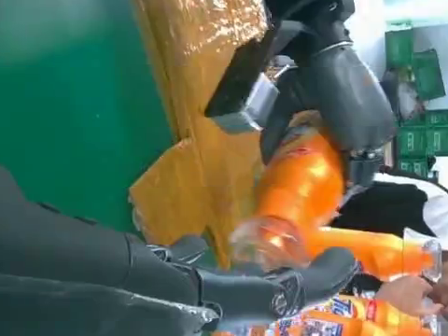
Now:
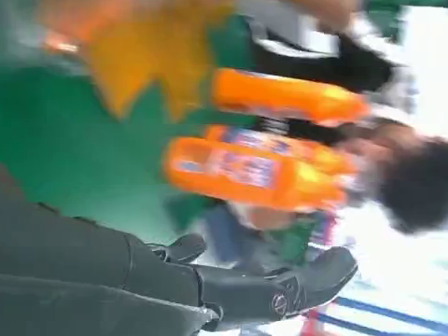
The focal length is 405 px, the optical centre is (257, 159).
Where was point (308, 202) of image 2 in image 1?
out of view
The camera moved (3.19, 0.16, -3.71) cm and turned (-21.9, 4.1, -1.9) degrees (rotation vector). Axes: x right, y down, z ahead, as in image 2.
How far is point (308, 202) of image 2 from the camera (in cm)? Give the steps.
Match in image 1: out of view, so can't triangulate
Estimated depth ~ 57.9 cm
